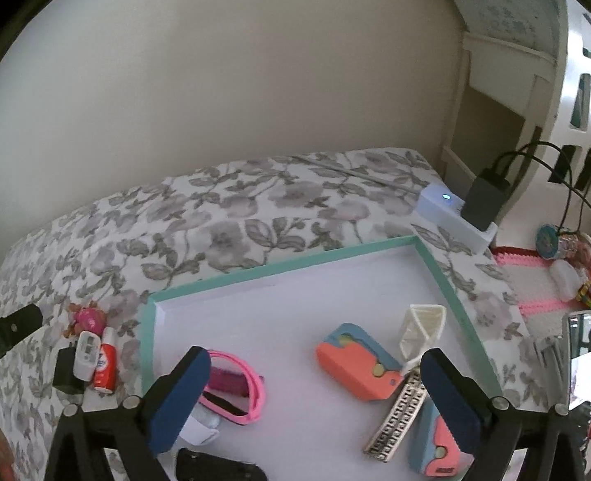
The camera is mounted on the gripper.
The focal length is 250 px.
4in: is point (138, 298) farther than that from the camera?
A) No
B) Yes
B
Find the distance between point (431, 162) and the camera.
A) 37.5in
B) 19.4in
B
What's the camera depth reading for point (265, 402)?
A) 3.4in
B) 6.8in
B
Which of point (169, 294) or point (269, 100) is the shorter distance from the camera?
A) point (169, 294)
B) point (269, 100)
A
How far is point (331, 317) from point (138, 298)?
A) 4.3in
B) 8.8in
B
Depth reading at point (157, 254)?
A) 25.8in
B) 11.8in
B
